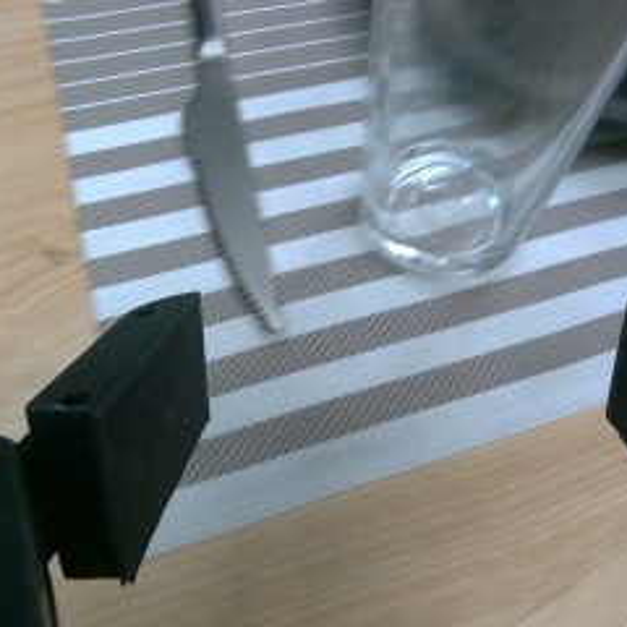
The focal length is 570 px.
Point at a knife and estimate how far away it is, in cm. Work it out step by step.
Location: (228, 171)
Edge pixels: (195, 175), (249, 164)
Apparent size = sqrt((249 - 195)^2 + (175 - 164)^2) = 55 px
Actual size: about 1.9 cm
Depth = focal length * actual size / apparent size = 570 * 1.9 / 55 = 19.7 cm
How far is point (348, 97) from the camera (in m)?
0.22
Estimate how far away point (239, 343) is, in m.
0.17
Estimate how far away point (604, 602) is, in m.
0.15
